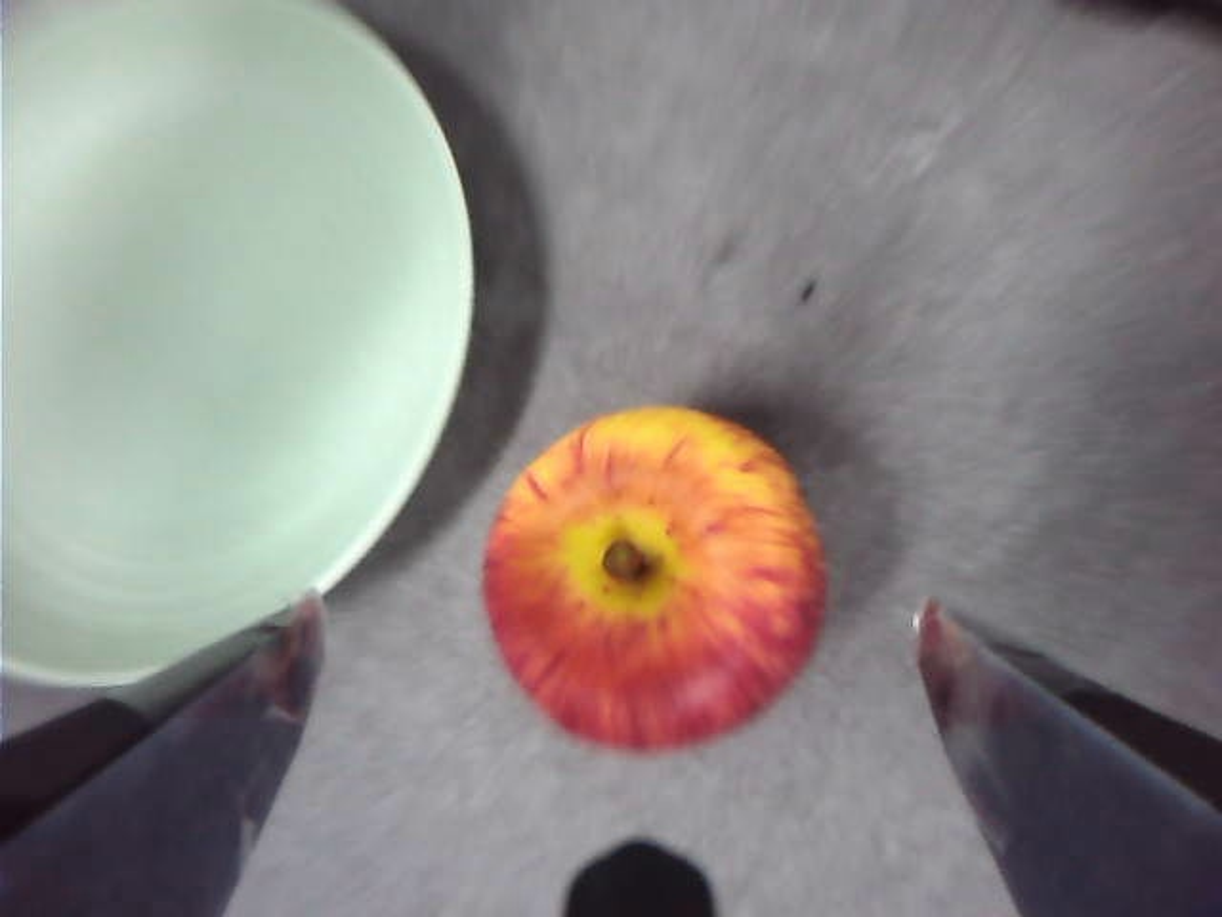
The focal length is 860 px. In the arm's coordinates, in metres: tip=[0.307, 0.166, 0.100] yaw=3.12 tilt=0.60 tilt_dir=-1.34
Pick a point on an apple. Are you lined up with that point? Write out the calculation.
Apple: pixel (653, 572)
Going straight down, the gripper lands at: (647, 624)
Offset right in the picture ≈ 0.001 m
Offset up in the picture ≈ 0.010 m
Picture right, in the arm's axes = (cos(yaw), sin(yaw)) = (cos(3.12), sin(3.12)) = (-1.000, 0.022)
Picture up, in the arm's axes = (-sin(yaw), cos(yaw)) = (-0.022, -1.000)
Move = offset right × picture right + offset up × picture up = 0.001 × (-1.000, 0.022) + 0.010 × (-0.022, -1.000) = (-0.001, -0.010) m
Target = tip + move = (0.307, 0.166) + (-0.001, -0.010) = (0.306, 0.156) m
Distance to move = √((-0.001)² + (-0.010)²) = 0.010 m
Lined up (within 0.02 m)? 0.010 < 0.02, so yes
